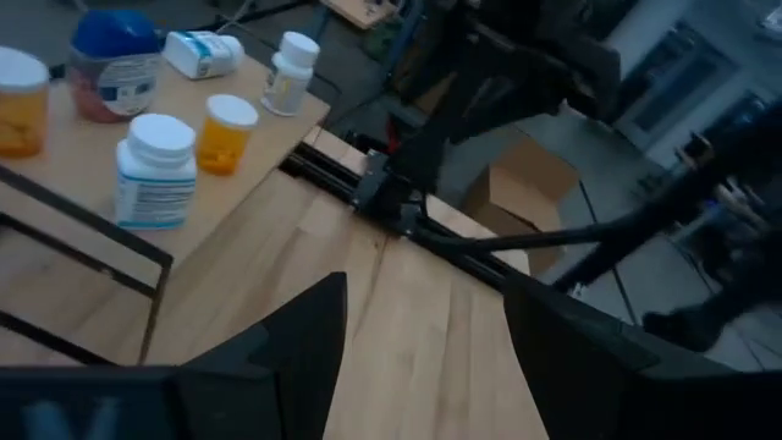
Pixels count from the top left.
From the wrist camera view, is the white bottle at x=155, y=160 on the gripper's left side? yes
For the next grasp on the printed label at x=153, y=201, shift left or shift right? left
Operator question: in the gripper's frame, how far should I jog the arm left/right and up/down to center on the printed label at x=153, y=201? 18.5 centimetres to the left, 2.6 centimetres down
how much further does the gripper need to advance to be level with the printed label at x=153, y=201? 17.6 centimetres
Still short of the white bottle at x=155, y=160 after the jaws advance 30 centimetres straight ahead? no
